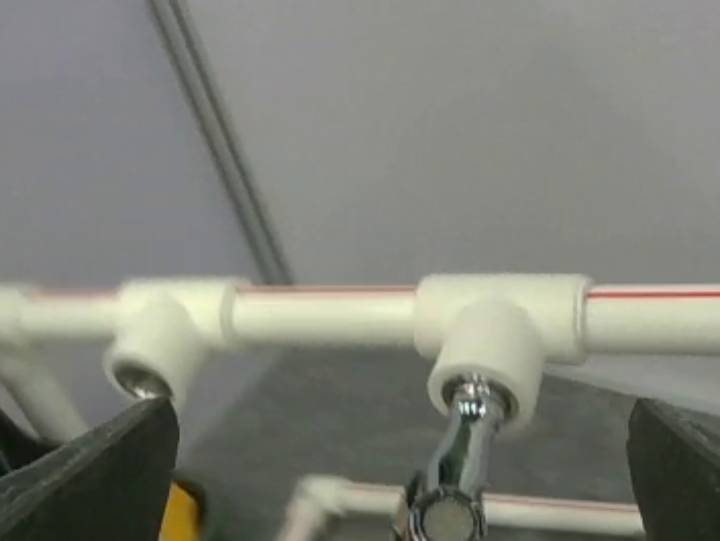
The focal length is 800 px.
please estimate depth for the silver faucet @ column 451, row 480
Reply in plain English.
The camera sees the silver faucet @ column 451, row 480 at a depth of 10 inches.
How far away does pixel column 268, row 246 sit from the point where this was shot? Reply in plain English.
Pixel column 268, row 246 appears at a camera distance of 39 inches.
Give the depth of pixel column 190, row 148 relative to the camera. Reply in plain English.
The estimated depth of pixel column 190, row 148 from the camera is 36 inches.
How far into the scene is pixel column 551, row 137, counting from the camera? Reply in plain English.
The distance from the camera to pixel column 551, row 137 is 27 inches.
